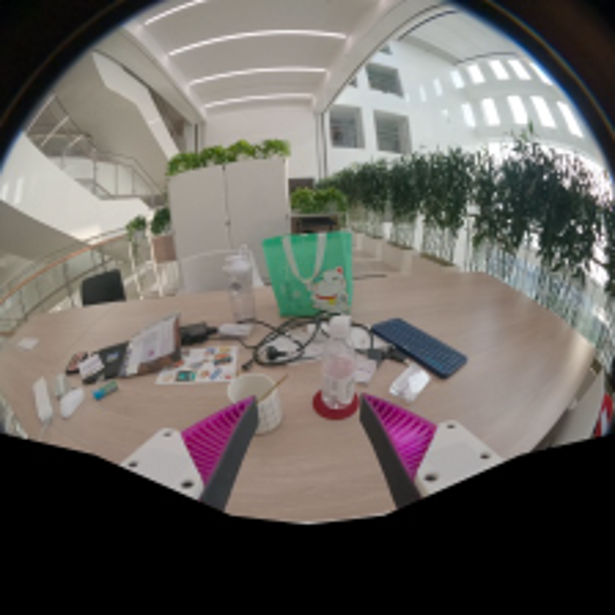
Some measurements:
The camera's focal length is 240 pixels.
Work out how far the table @ [481, 344] is from the camera's viewpoint.
Answer: About 0.55 metres from the camera.
I'd like the distance from the camera to the spot at pixel [163, 199].
Answer: Its depth is about 4.95 metres.
What's the range from the camera to the spot at pixel [369, 443]?
Answer: Looks like 0.34 metres.
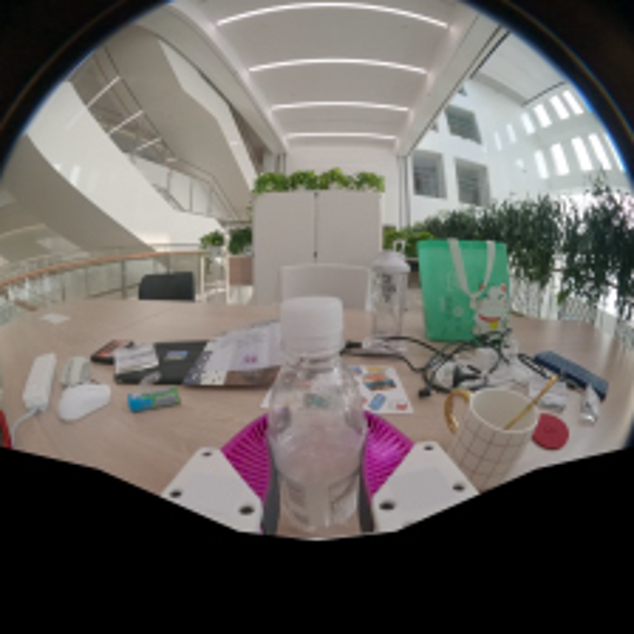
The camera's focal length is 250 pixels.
Work out how far the tabletop @ [420, 355] is from the camera's viewpoint.
Answer: About 0.49 metres from the camera.
I'd like the distance from the camera to the spot at pixel [236, 233].
Answer: Its depth is about 2.89 metres.
What's the range from the camera to the spot at pixel [125, 193]?
Answer: Looks like 2.18 metres.
